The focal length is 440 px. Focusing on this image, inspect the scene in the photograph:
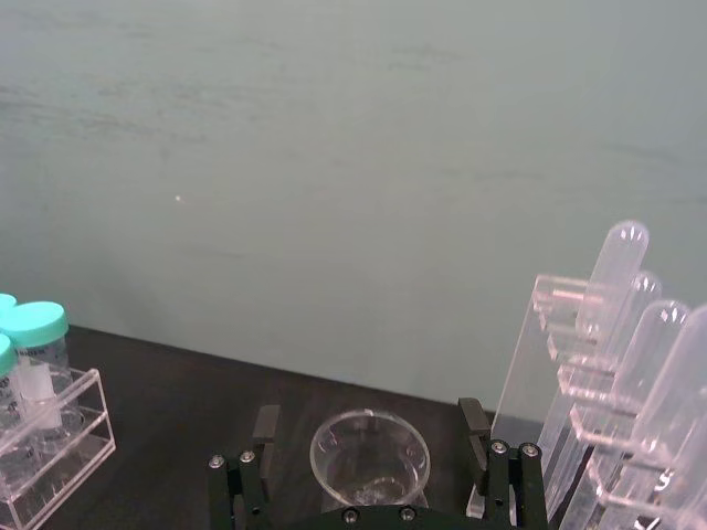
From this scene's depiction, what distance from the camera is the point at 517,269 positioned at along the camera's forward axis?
2.025 ft

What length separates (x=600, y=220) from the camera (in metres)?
0.561

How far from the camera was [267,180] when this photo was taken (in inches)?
25.35

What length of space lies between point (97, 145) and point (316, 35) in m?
0.393

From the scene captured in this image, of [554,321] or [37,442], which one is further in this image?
[37,442]

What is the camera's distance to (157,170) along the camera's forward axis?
0.676 m

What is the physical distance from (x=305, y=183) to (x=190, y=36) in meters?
0.245

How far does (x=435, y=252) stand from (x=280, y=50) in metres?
0.345

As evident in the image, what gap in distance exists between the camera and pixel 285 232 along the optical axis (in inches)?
26.61

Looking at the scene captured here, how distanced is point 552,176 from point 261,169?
1.309 feet

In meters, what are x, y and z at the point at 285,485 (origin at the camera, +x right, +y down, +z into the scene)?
(-0.048, 0.160, 0.315)

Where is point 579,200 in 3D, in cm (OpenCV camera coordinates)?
(29.3, -8.5, 55.6)

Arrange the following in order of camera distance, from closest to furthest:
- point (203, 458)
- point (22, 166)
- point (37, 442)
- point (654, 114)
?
point (37, 442)
point (203, 458)
point (654, 114)
point (22, 166)

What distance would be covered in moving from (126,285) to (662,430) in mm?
835

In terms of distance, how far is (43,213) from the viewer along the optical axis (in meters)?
0.758

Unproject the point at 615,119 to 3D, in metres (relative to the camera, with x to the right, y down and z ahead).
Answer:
(0.314, -0.174, 0.512)

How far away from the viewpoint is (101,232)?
2.463 feet

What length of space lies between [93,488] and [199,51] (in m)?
0.527

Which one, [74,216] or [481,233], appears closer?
[481,233]

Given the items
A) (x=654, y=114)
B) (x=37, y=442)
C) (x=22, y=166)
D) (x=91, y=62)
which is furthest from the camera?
(x=22, y=166)

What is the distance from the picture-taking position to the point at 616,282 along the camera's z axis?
16.9cm

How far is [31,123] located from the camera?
686 mm

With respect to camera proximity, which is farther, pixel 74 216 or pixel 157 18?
pixel 74 216
